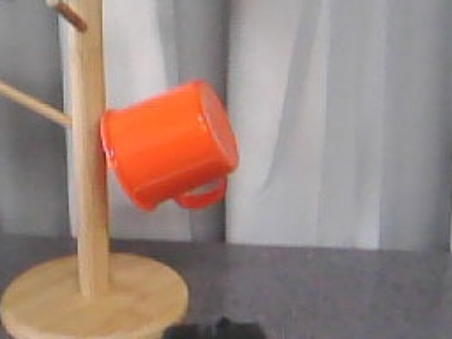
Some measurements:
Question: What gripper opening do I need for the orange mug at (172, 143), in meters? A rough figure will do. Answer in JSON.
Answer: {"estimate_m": 0.08}

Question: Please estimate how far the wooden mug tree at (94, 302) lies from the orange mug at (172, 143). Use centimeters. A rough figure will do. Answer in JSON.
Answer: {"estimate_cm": 14}

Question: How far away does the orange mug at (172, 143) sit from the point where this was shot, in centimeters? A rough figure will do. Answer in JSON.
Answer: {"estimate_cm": 55}

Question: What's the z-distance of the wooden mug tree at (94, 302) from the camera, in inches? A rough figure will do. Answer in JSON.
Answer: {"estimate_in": 24}

